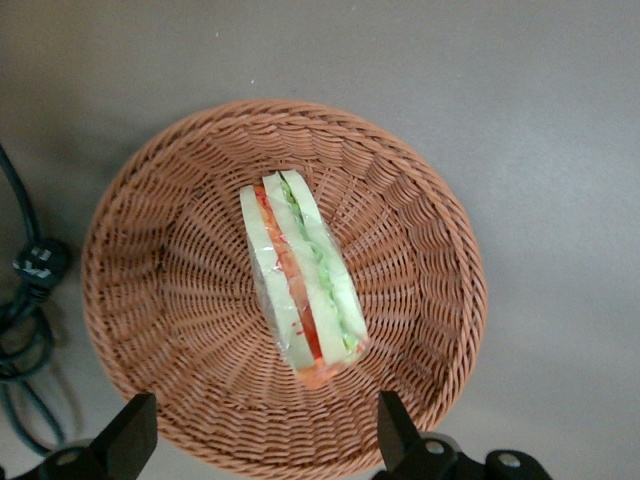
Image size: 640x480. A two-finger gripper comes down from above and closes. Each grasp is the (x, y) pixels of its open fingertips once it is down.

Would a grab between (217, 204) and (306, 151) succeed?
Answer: No

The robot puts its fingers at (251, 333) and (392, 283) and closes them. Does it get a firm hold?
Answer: Yes

